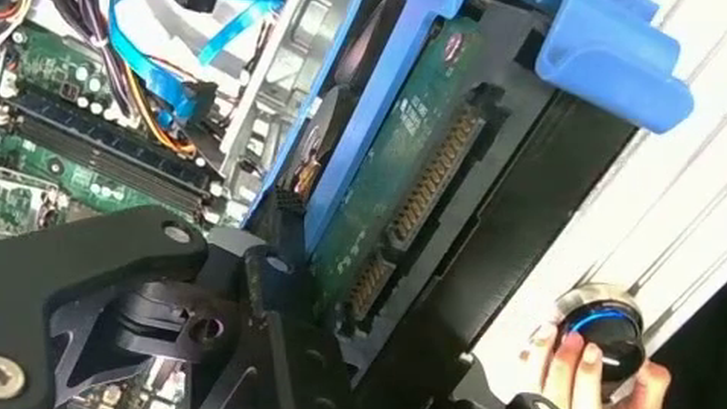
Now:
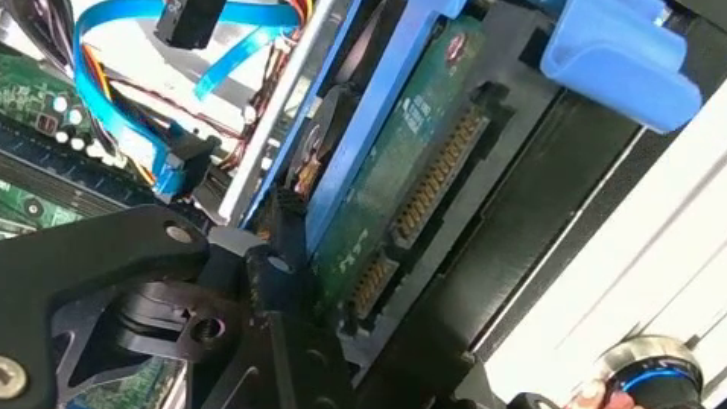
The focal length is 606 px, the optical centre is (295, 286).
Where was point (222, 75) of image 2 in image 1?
[221, 45]
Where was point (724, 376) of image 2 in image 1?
[663, 321]
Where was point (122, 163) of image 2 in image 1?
[135, 124]
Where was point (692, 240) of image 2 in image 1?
[630, 197]
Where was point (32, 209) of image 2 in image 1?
[55, 167]
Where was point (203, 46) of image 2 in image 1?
[210, 10]
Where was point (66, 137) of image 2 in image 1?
[86, 102]
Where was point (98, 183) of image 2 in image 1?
[113, 142]
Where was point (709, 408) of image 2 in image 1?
[650, 350]
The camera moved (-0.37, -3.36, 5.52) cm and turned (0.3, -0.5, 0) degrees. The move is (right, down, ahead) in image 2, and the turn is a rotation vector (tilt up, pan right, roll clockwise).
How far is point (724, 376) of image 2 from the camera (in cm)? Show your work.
In image 1: (663, 321)
Lens distortion: too large to triangulate
Depth ~ 42.7 cm
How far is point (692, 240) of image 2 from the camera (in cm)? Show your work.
In image 1: (630, 197)
Lens distortion: small
Corrected for the turn = (630, 197) rotated by (-0.3, 0.5, 0) degrees = (637, 200)
Shift in x = 637 - 692 = -55 px
Pixels from centre = 637 - 295 = 342 px
Depth = (focal length * move right - pixels from centre * move ahead) / shift = (606 * (-0.37) - 342 * 5.52) / (-55) = (-224.22 - 1887.84) / (-55) = -2112.06 / (-55) = 38.4 cm
